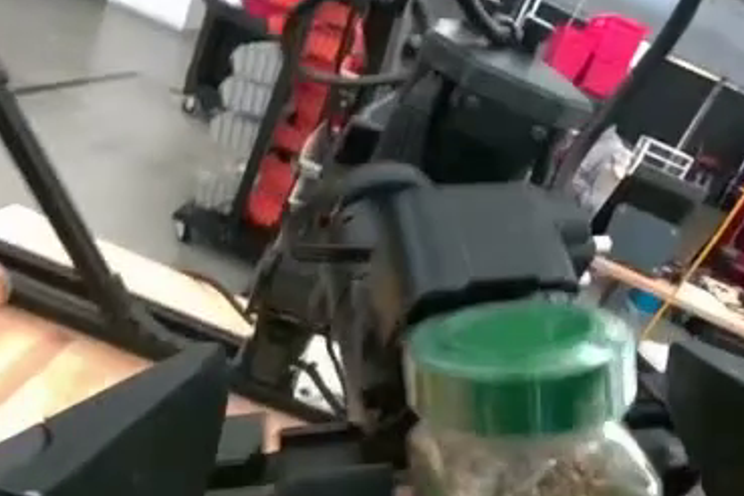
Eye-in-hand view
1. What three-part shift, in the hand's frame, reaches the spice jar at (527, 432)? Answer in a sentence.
The arm brings its fingertips to the spice jar at (527, 432) by translating the gripper 0.6 in to the right, 0.5 in down and 0.0 in back.
